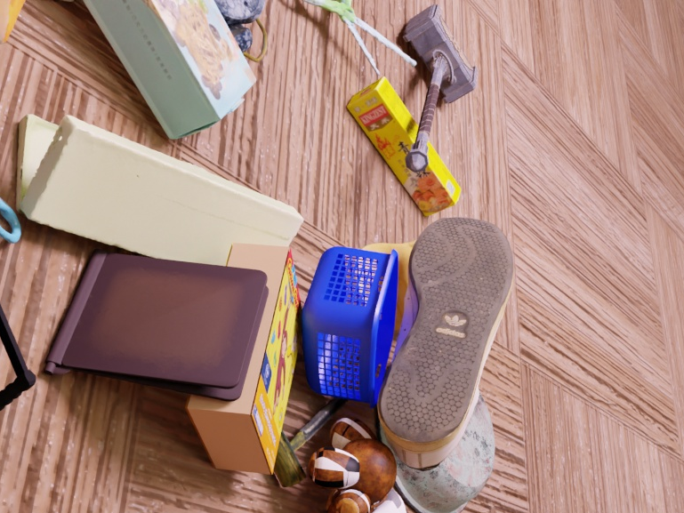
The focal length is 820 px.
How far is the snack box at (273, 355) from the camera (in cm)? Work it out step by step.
Edges: (269, 245), (225, 470)
Actual span: about 15.4 cm
Span in pixels = sqrt((269 - 225)^2 + (470 - 245)^2) = 229 px
Distance = focal length * actual span / span in pixels = 820 * 15.4 / 229 = 55.1 cm
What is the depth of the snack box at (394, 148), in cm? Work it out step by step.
Edges: (363, 88), (446, 207)
Actual span: about 14.8 cm
Span in pixels = sqrt((446 - 363)^2 + (207 - 88)^2) = 145 px
Distance = focal length * actual span / span in pixels = 820 * 14.8 / 145 = 83.7 cm
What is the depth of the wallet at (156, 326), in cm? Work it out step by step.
Edges: (67, 309), (257, 337)
Actual span: about 11.6 cm
Span in pixels = sqrt((257 - 67)^2 + (337 - 309)^2) = 192 px
Distance = focal length * actual span / span in pixels = 820 * 11.6 / 192 = 49.5 cm
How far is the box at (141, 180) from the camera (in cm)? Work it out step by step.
Edges: (18, 133), (292, 242)
Actual span: about 19.7 cm
Span in pixels = sqrt((292 - 18)^2 + (242 - 133)^2) = 295 px
Distance = focal length * actual span / span in pixels = 820 * 19.7 / 295 = 54.8 cm
